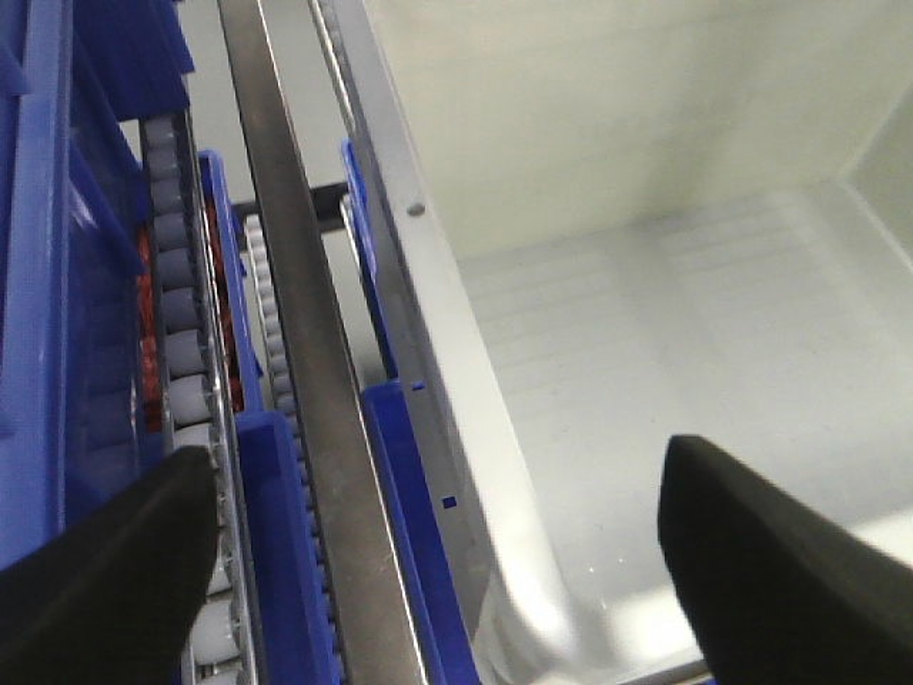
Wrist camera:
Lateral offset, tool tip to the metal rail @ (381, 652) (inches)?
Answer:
left 1.0
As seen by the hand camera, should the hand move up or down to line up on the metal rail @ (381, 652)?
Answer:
down
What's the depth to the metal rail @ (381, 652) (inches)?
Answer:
13.6
